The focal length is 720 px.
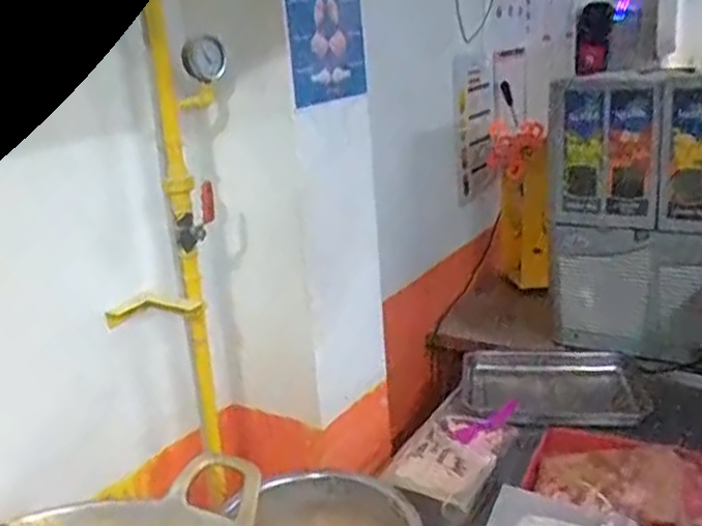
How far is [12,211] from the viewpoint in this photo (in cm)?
97.7

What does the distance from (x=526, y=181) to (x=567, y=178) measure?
1.038 ft

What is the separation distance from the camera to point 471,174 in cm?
208.6

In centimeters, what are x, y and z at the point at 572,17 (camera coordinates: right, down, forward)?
(67.3, -74.9, 219.5)

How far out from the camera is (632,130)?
1.503 m

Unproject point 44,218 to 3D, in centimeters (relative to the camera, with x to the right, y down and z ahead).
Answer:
(-42.6, -6.1, 100.0)

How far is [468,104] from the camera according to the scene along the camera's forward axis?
1907 millimetres

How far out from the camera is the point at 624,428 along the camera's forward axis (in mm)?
1563

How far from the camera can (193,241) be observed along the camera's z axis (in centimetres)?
104.3

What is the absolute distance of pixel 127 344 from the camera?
1117 mm

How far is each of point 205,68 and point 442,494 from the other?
2.426ft

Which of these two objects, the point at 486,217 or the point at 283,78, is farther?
the point at 486,217

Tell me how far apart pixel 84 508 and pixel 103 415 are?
30.5 centimetres

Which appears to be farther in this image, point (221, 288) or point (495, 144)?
point (495, 144)

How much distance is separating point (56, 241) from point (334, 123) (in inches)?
17.26

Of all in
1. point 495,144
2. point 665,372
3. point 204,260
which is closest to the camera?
point 204,260

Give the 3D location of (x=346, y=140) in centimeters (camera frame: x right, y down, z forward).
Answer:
(-0.7, -19.0, 111.5)

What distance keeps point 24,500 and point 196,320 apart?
1.227 feet

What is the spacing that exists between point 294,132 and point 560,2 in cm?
143.3

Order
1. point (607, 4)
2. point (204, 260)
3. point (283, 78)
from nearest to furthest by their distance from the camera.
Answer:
point (283, 78) < point (204, 260) < point (607, 4)

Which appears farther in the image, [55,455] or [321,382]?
[321,382]

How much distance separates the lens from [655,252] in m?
1.569

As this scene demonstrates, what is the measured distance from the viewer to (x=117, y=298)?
1.083 m
